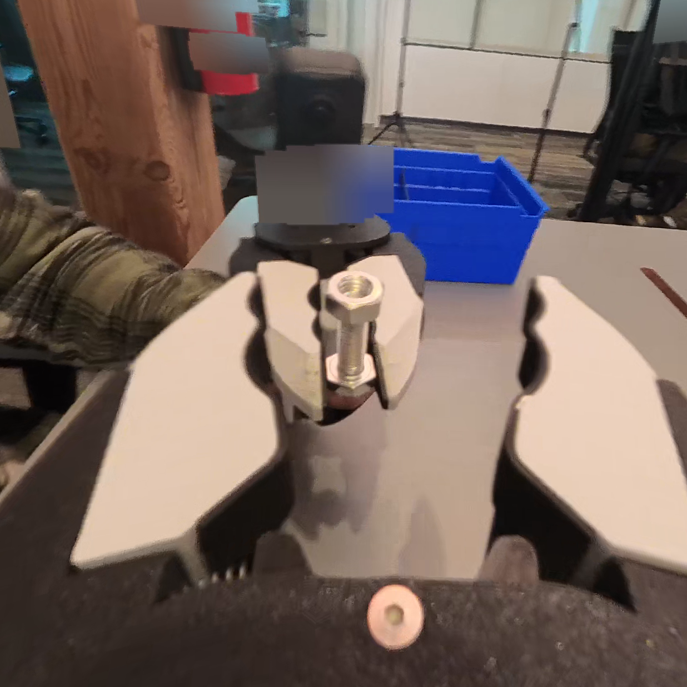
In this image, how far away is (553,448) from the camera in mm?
72

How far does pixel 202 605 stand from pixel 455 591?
0.03 metres

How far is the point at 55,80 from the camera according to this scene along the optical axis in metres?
0.67

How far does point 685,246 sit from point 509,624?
0.79 meters

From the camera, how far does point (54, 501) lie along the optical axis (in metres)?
0.07

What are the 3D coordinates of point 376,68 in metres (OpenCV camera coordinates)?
(0.350, -2.699, 4.132)

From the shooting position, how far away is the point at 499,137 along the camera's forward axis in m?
4.34

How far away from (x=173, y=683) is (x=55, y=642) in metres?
0.02

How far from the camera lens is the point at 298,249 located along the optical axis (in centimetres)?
22.6

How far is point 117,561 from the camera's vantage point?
65mm

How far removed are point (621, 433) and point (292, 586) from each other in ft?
0.19

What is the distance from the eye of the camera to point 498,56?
4.16 meters

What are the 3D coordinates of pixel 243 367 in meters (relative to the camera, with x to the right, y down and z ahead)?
(-0.019, 0.004, 0.094)

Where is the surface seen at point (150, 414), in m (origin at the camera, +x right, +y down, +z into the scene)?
(-0.032, 0.012, 0.084)

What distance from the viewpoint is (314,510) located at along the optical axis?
0.30 metres

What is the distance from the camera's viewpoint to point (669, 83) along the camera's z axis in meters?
1.70
